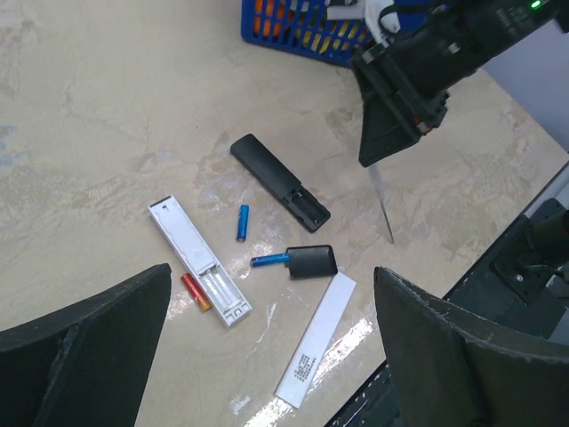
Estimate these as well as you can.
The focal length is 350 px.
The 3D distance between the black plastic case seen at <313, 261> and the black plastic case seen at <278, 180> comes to 11 centimetres.
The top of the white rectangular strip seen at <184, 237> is 2 centimetres above the table.
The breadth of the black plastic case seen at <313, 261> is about 4 centimetres.
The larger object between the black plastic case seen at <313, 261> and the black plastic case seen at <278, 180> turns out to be the black plastic case seen at <278, 180>.
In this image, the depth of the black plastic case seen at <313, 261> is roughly 40 centimetres.
